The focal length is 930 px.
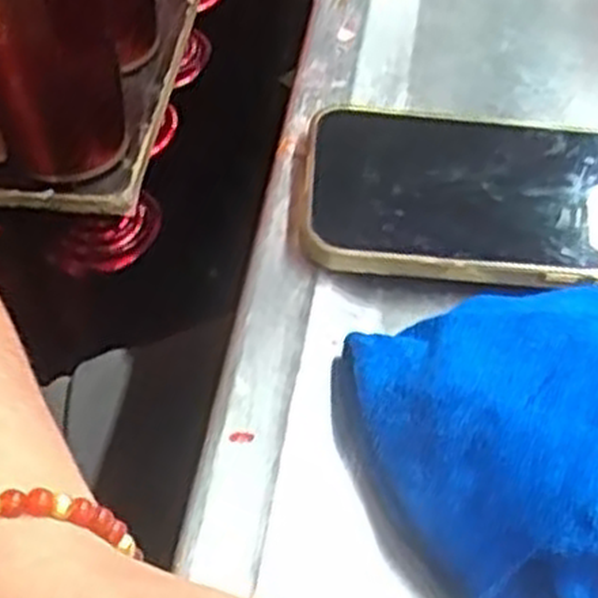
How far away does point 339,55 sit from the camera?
391mm

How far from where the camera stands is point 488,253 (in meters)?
0.307

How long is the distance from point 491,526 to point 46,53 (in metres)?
0.382

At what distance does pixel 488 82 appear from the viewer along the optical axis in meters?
0.394

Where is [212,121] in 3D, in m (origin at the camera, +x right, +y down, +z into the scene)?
(-0.074, -0.153, 0.842)

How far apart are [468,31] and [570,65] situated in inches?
1.81

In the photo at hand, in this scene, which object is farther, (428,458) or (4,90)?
(4,90)

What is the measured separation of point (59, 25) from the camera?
0.505 meters

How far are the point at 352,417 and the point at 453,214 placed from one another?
0.089 metres

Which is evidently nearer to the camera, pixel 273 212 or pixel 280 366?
pixel 280 366

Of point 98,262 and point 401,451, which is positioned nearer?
point 401,451

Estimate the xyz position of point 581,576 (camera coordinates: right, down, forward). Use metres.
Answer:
(0.070, 0.069, 0.221)

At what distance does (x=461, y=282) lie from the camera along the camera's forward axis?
31.5 centimetres

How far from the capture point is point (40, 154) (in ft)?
1.899

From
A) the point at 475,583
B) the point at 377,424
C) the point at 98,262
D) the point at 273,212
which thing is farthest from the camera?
the point at 98,262

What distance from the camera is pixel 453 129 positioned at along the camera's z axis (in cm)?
35.6

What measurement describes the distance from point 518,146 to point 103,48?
30.0 centimetres

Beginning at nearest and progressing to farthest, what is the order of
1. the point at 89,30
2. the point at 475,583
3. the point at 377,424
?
the point at 475,583 < the point at 377,424 < the point at 89,30

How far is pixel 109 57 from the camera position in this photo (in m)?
0.573

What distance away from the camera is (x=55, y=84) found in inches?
20.71

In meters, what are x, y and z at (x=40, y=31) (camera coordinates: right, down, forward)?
(-0.131, -0.134, 0.503)

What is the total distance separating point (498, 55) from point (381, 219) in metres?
0.127

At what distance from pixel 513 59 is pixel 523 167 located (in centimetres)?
8.5
